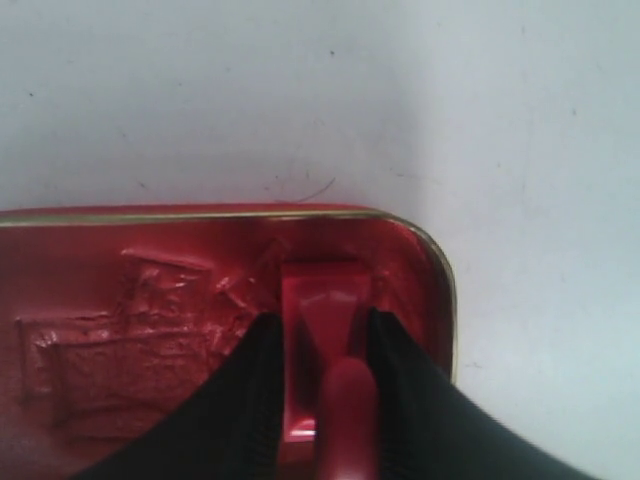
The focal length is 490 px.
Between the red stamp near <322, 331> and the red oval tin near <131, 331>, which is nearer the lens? the red stamp
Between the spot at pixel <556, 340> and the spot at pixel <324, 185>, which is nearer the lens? the spot at pixel <324, 185>
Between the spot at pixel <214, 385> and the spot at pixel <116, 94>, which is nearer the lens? the spot at pixel <214, 385>
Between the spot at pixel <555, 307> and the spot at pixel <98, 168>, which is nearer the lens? the spot at pixel <98, 168>
